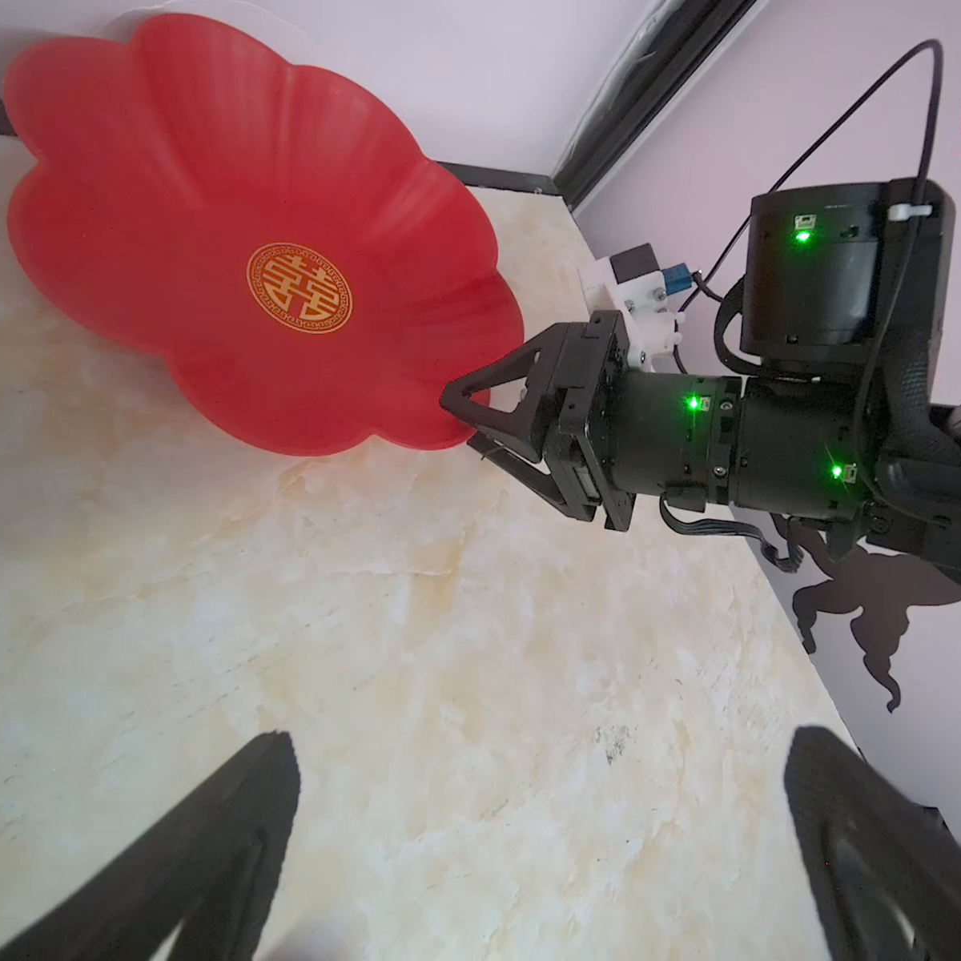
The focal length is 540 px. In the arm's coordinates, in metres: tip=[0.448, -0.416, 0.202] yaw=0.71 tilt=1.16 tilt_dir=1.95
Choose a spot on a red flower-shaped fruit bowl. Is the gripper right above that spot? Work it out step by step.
Red flower-shaped fruit bowl: at (226, 209)
Spot straight below the gripper: (263, 812)
Gap right in the image ≈ -0.096 m
Gap up in the image ≈ 0.274 m
Image right, in the arm's axes = (cos(yaw), sin(yaw)) = (cos(0.71), sin(0.71)) = (0.758, 0.652)
Image up, in the arm's axes = (-sin(yaw), cos(yaw)) = (-0.652, 0.758)
Move = gap right × image right + gap up × image up = -0.096 × (0.758, 0.652) + 0.274 × (-0.652, 0.758) = (-0.251, 0.145) m
Target = tip + move = (0.448, -0.416) + (-0.251, 0.145) = (0.197, -0.271) m
Length of the move = √((-0.251)² + 0.145²) = 0.290 m
Lined up (within 0.02 m)? 0.290 ≥ 0.02, so no
